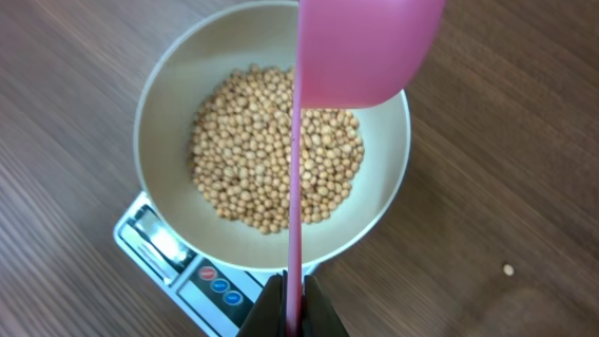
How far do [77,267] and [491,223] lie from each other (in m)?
0.363

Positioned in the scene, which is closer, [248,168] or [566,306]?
[248,168]

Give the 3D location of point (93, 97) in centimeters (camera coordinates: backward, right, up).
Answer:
(-32.9, -20.2, 6.9)

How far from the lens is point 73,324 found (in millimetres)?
296

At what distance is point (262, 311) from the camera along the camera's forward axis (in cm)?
7.1

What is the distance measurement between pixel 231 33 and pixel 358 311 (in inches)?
9.26

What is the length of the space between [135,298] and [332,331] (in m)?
0.288

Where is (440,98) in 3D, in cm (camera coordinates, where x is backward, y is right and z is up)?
(-30.4, 12.5, 6.2)

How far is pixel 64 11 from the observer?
0.348 meters

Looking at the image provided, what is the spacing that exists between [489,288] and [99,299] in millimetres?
331

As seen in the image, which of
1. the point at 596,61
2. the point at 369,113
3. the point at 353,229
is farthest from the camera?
the point at 596,61

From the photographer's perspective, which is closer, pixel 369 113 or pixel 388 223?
pixel 369 113

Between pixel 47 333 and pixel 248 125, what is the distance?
0.261 m

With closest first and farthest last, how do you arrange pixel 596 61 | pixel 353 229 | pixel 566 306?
pixel 353 229 < pixel 566 306 < pixel 596 61

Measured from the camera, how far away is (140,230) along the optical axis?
0.287 metres

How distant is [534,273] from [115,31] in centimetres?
44.1

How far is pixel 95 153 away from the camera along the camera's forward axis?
1.049 ft

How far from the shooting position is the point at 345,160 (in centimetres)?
25.1

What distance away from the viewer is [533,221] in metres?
0.282

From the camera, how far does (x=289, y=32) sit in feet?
0.777

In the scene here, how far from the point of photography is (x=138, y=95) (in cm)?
32.6

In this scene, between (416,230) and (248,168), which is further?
(416,230)

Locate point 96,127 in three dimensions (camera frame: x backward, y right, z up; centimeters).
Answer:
(-32.4, -19.6, 4.0)
